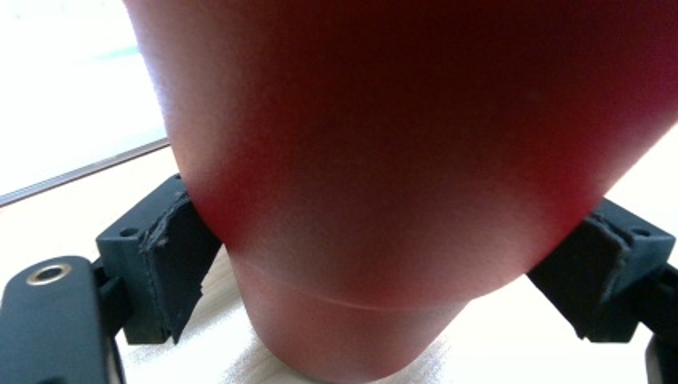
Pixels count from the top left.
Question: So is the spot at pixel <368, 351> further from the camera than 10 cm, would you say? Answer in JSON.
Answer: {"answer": false}

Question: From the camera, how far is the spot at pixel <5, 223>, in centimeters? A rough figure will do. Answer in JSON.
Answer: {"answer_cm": 14}

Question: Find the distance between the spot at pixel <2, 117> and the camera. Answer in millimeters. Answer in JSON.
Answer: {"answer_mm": 180}

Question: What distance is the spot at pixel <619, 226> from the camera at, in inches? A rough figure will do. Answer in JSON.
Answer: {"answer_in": 3}

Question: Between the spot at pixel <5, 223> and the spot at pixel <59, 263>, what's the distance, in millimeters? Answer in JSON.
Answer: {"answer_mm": 112}

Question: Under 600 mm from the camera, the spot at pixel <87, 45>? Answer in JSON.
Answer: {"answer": true}

